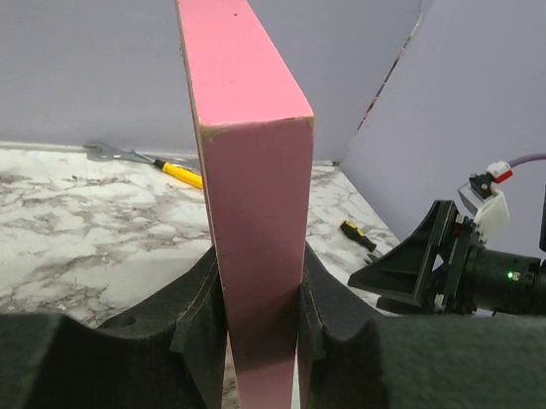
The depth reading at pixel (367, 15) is 0.750 metres.
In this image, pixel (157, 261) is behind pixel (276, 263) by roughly 0.449 metres.
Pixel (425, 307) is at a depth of 0.373 metres.
